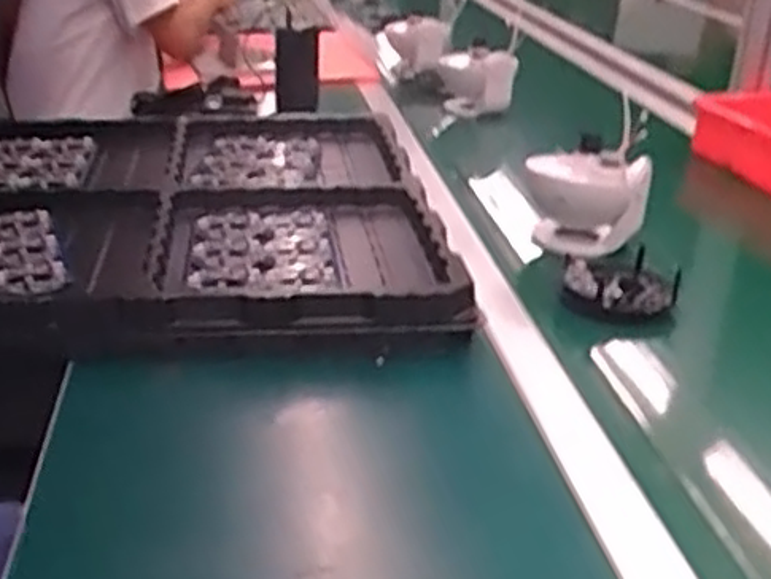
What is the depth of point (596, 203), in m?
0.95
